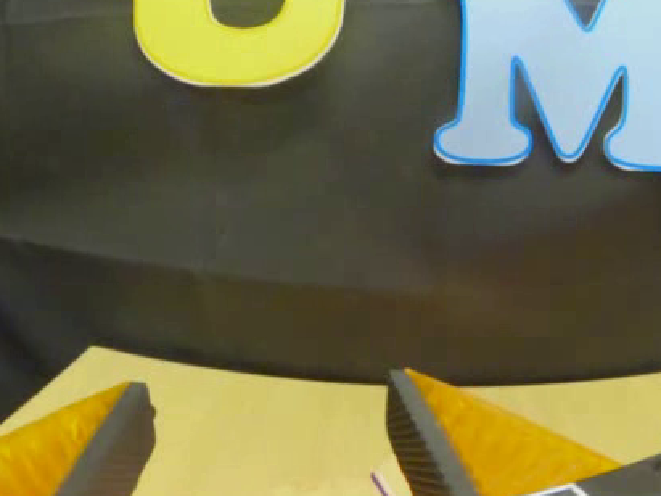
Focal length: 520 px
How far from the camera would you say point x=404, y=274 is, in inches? It's about 27.5 in away.
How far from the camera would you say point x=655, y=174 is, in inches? It's about 24.8 in away.
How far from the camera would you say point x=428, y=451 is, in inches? It's about 4.5 in away.
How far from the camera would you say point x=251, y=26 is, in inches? It's about 25.8 in away.
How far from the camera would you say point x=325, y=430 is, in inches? It's about 24.8 in away.
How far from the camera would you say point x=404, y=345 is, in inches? It's about 28.7 in away.
